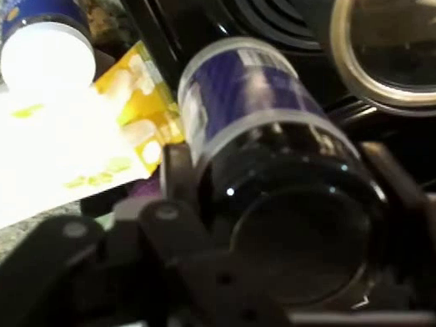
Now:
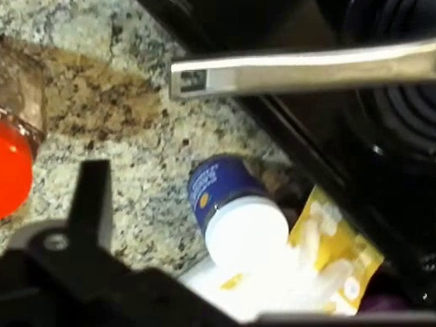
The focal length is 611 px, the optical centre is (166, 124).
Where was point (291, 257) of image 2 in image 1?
[94, 101]
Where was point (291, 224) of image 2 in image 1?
[101, 68]
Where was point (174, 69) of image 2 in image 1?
out of view
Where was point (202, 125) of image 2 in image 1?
out of view
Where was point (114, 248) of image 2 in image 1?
out of view
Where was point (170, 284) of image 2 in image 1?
on the gripper
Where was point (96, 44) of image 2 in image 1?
out of view
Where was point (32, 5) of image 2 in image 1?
out of view
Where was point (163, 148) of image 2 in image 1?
out of view
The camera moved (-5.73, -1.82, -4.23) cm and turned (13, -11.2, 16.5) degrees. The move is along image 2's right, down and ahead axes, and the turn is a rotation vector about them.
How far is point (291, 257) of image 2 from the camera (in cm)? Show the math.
In image 1: (94, 101)
Lens distortion: small
With the camera's turn undone = (94, 101) rotated by (-13, 11.2, -16.5) degrees = (229, 244)
Shift in x = 229 - 291 = -62 px
Pixels from centre = 229 - 166 = 63 px
Depth = (focal length * move right - pixels from centre * move ahead) / shift = (611 * (-5.73) - 63 * (-4.23)) / (-62) = (-3501.03 - (-266.49)) / (-62) = -3234.54 / (-62) = 52.2 cm
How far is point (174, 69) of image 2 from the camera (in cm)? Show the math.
In image 1: out of view, so can't triangulate
Depth by eye ≈ 30.4 cm
